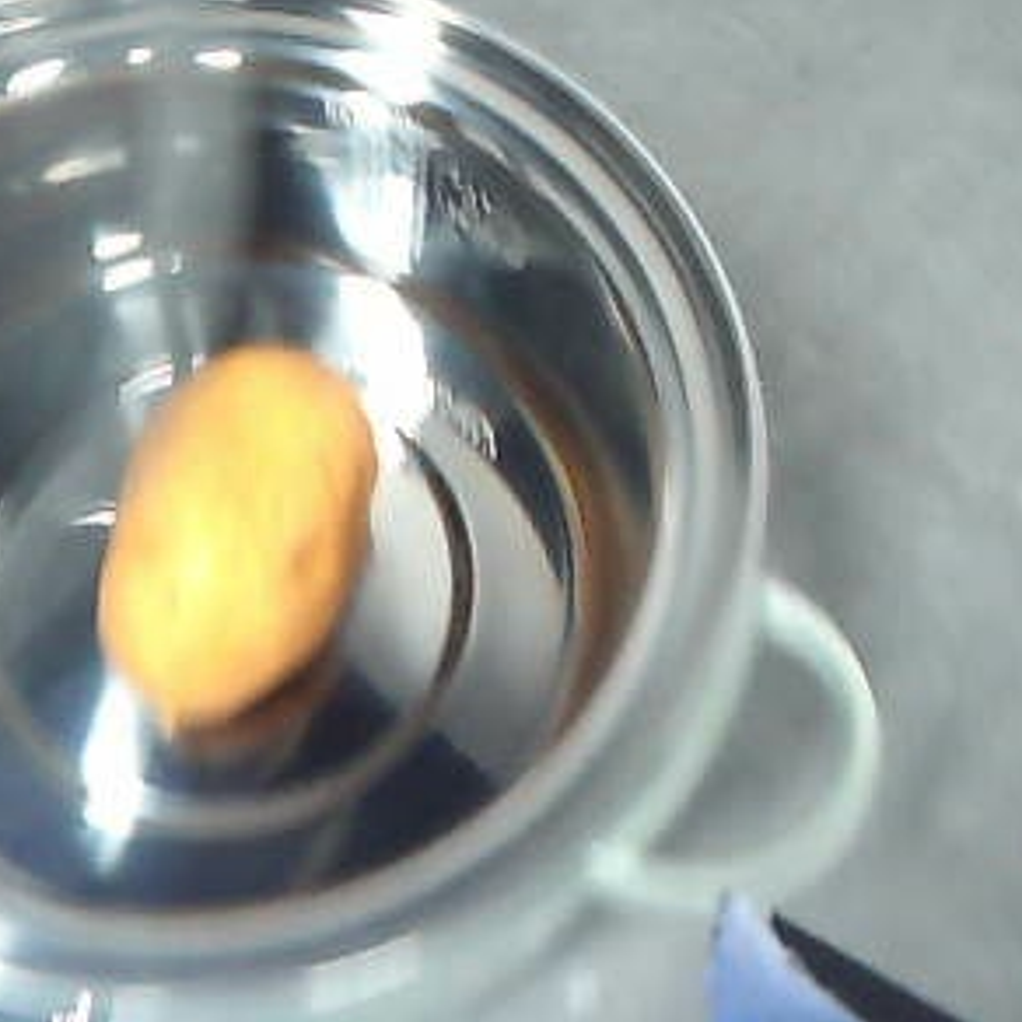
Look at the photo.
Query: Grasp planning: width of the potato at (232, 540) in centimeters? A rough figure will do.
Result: 6 centimeters
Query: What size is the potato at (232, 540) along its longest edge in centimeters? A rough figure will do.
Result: 9 centimeters
